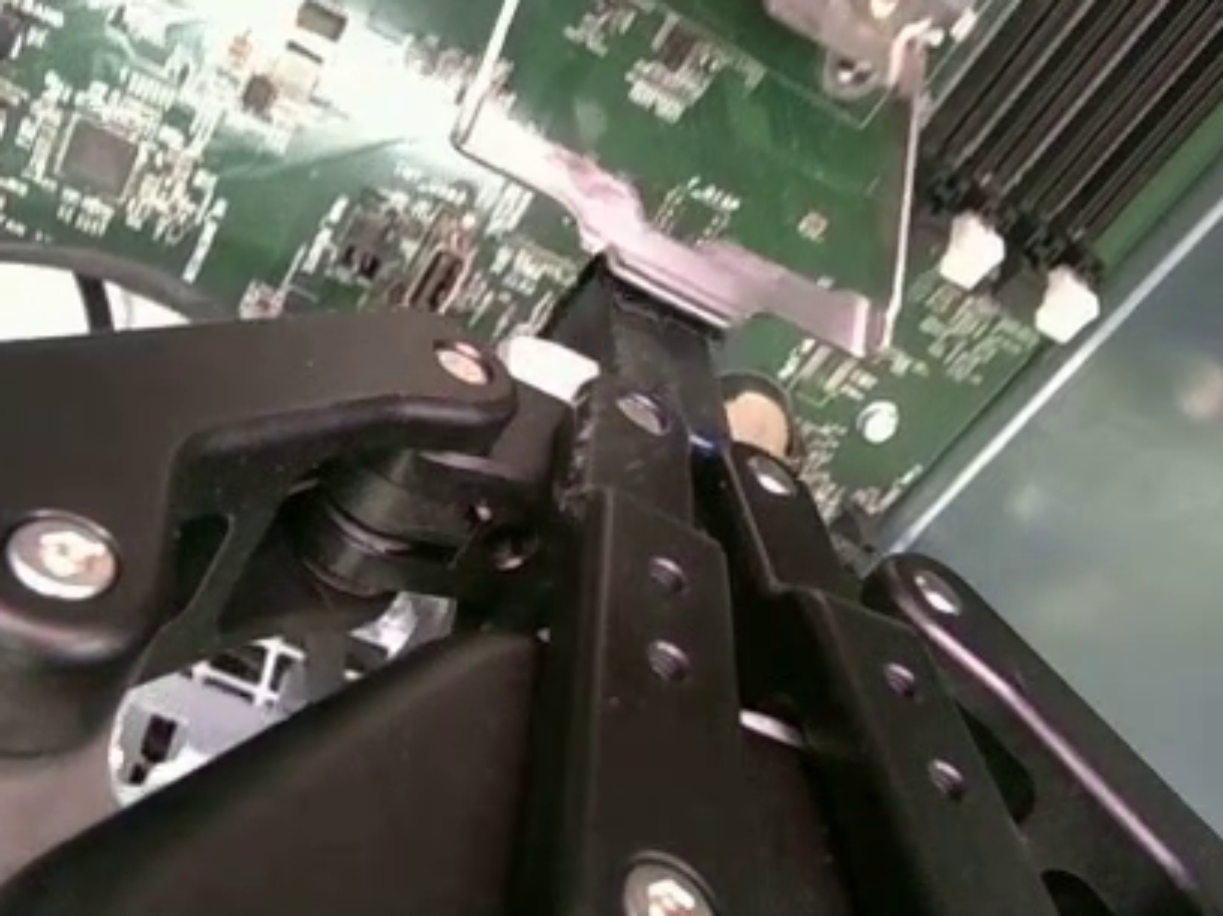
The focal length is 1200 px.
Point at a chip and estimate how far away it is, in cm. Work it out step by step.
Position in the image: (94, 160)
Endpoints: (63, 147), (130, 174)
Apparent span = sqrt((130 - 63)**2 + (174 - 147)**2) = 72 px
Actual span ~ 1.2 cm
Depth = focal length * actual span / apparent span = 1200 * 1.2 / 72 = 20.0 cm
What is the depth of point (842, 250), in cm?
20.8
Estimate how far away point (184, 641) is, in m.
0.094
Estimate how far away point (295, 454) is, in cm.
9.6
